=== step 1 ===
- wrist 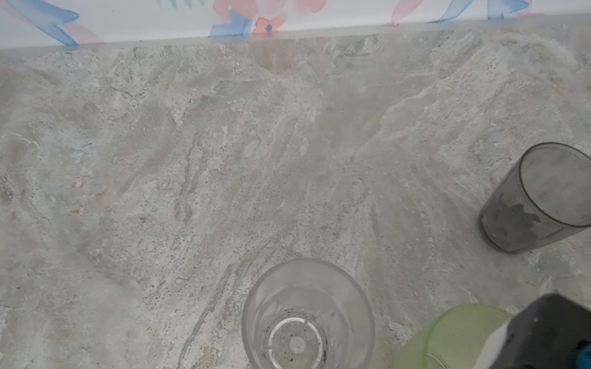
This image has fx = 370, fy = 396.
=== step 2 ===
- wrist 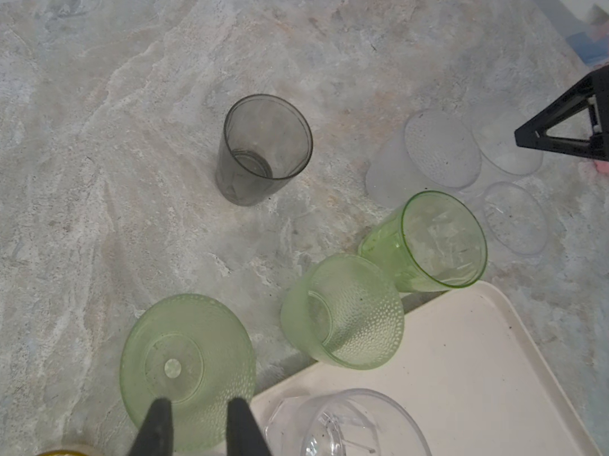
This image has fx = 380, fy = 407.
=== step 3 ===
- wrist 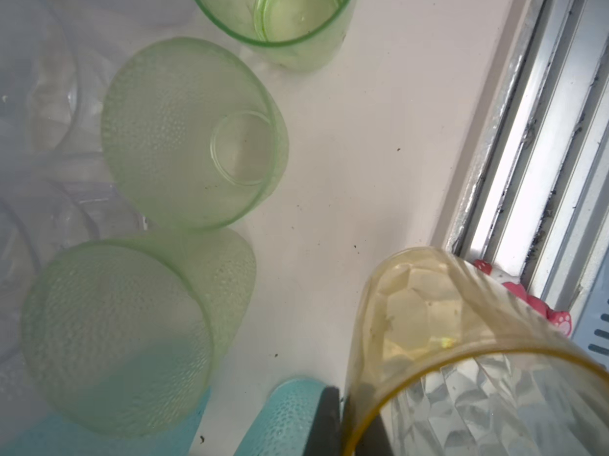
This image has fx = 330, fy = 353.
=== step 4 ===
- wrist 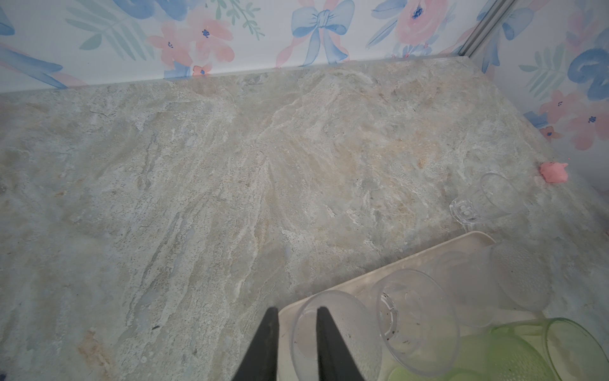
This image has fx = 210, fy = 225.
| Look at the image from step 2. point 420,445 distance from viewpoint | 259 millimetres |
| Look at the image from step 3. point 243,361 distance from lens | 249 millimetres |
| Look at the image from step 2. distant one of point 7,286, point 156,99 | point 156,99 |
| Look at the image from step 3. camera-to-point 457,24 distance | 186 millimetres |
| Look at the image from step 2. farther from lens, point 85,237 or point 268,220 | point 268,220 |
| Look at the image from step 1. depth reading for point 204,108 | 417 millimetres |
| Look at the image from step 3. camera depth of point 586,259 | 198 millimetres |
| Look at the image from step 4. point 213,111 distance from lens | 398 millimetres |
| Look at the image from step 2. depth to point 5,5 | 315 millimetres |
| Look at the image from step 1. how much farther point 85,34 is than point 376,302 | 136 millimetres |
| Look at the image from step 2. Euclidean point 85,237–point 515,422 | 408 millimetres |
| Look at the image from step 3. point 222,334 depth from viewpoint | 145 millimetres |
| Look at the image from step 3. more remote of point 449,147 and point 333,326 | point 333,326 |
